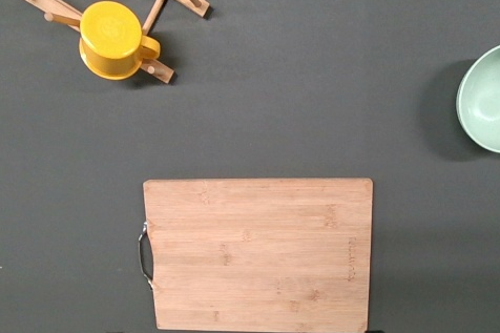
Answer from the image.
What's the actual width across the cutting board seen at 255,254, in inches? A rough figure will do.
Probably around 13in.
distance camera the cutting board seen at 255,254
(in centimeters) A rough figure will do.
The camera is 61cm from the cutting board seen at 255,254.
